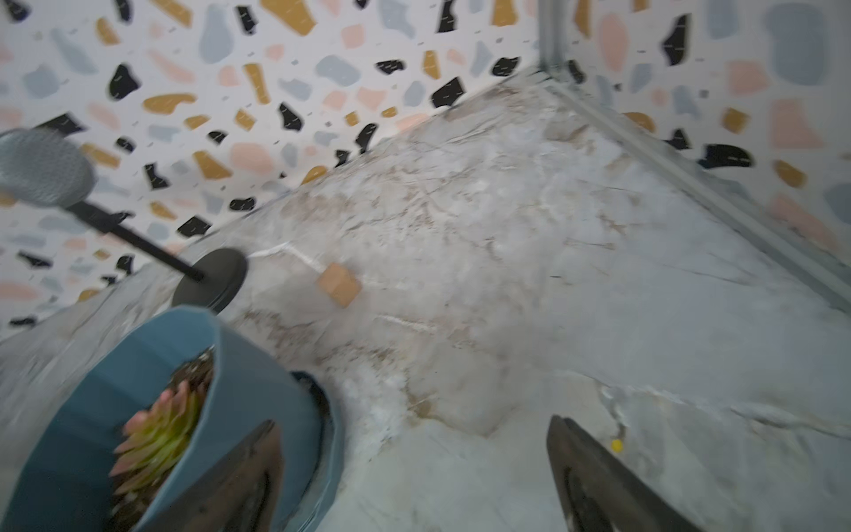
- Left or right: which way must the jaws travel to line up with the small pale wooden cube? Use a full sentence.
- In this image, the small pale wooden cube sits on the gripper's left.
